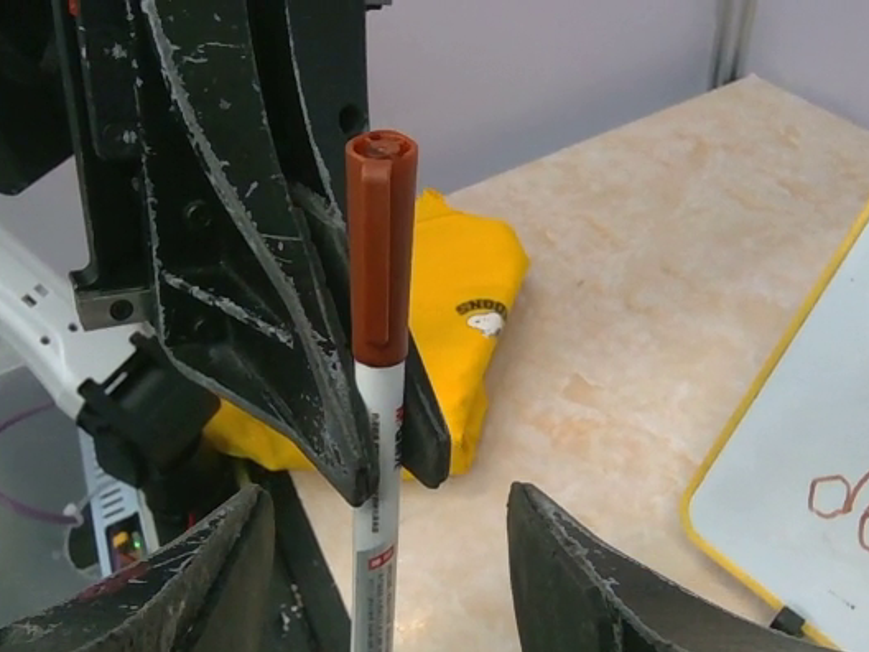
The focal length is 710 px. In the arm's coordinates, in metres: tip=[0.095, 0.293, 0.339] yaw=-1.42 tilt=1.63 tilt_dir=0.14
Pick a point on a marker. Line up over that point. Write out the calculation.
Marker: pixel (382, 152)
Going straight down, the gripper lands at: (391, 498)
Gap right in the picture ≈ 0.009 m
Gap up in the picture ≈ 0.021 m
Picture right, in the arm's axes = (cos(yaw), sin(yaw)) = (cos(-1.42), sin(-1.42)) = (0.150, -0.989)
Picture up, in the arm's axes = (-sin(yaw), cos(yaw)) = (0.989, 0.150)
Move = gap right × picture right + gap up × picture up = 0.009 × (0.150, -0.989) + 0.021 × (0.989, 0.150) = (0.022, -0.006) m
Target = tip + move = (0.095, 0.293) + (0.022, -0.006) = (0.117, 0.287) m
Distance to move = √(0.022² + (-0.006)²) = 0.023 m
Lined up before the move (within 0.02 m)? 0.023 ≥ 0.02, so no
